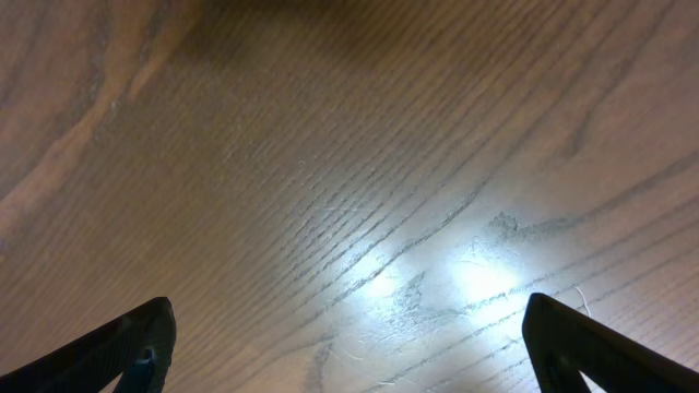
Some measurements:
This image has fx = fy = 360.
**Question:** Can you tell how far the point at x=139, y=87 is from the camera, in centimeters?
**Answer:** Somewhere near 18.3cm.

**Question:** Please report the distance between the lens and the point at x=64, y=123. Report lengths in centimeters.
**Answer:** Maybe 19.1cm.

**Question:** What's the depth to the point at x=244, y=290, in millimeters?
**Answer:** Looks like 218mm.

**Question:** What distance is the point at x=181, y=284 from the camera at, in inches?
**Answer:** Around 8.6in.

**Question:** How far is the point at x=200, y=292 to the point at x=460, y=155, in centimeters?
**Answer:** Estimated: 17.5cm.

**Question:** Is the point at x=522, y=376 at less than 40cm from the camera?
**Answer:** yes

